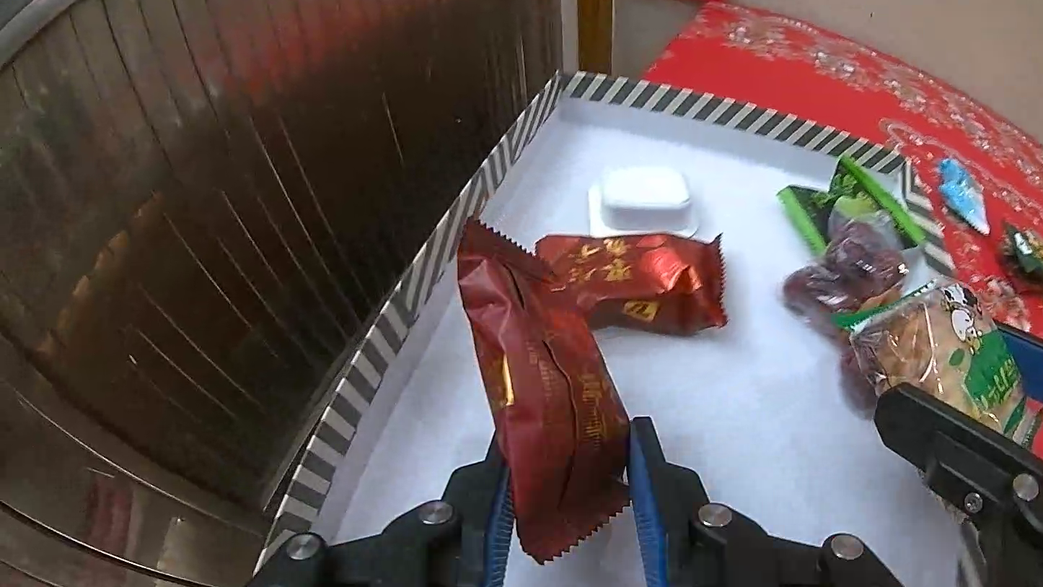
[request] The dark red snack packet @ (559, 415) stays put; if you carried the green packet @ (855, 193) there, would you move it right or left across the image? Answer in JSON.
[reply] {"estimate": "left"}
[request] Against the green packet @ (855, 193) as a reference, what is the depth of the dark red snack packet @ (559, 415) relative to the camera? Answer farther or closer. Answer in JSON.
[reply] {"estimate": "closer"}
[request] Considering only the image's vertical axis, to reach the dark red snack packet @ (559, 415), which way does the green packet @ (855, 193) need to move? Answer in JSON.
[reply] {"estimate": "down"}
